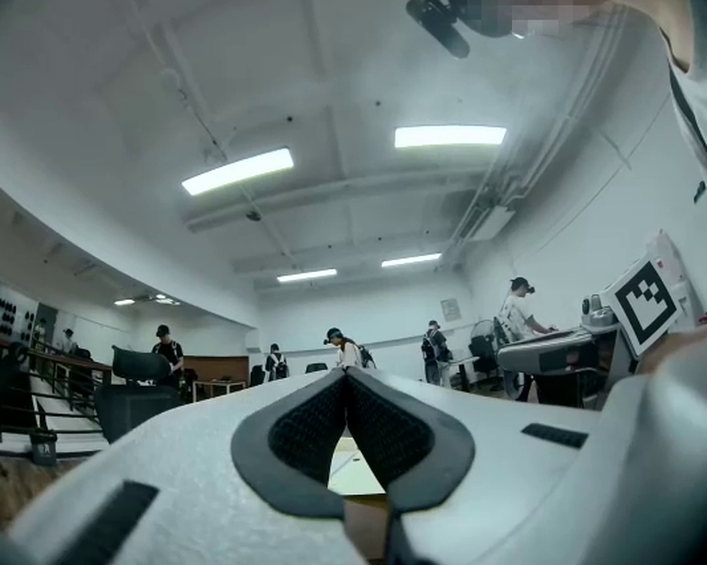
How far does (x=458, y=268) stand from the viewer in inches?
211.48

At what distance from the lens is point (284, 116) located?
184.0 cm

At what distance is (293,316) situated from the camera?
204.66 inches

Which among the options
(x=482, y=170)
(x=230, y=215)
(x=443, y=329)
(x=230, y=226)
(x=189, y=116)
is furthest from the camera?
(x=443, y=329)

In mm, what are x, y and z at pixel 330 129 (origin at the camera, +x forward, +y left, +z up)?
(2103, 258, 1917)

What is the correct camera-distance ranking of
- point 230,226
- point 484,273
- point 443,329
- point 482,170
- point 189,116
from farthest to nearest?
point 443,329
point 484,273
point 230,226
point 482,170
point 189,116

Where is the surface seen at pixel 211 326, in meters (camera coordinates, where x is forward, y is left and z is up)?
(5.084, 4.164, -1.376)

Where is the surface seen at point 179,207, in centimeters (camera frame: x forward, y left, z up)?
(260.1, 297.4, 126.3)

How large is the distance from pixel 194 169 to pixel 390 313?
197.08 inches

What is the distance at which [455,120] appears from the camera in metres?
2.08

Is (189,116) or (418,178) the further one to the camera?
(418,178)

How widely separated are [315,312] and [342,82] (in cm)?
475.8

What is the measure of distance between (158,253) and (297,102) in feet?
9.42

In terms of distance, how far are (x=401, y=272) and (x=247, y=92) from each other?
4.94 metres

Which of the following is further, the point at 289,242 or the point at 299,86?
the point at 289,242

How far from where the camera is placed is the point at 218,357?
15.841ft

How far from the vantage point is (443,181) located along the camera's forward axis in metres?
2.87

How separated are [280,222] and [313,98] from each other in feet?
7.03

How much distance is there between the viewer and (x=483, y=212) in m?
2.93

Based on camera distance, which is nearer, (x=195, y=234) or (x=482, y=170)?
(x=482, y=170)

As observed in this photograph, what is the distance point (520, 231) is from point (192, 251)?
6000 millimetres

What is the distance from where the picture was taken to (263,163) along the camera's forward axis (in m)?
1.58

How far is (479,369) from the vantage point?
4.10m
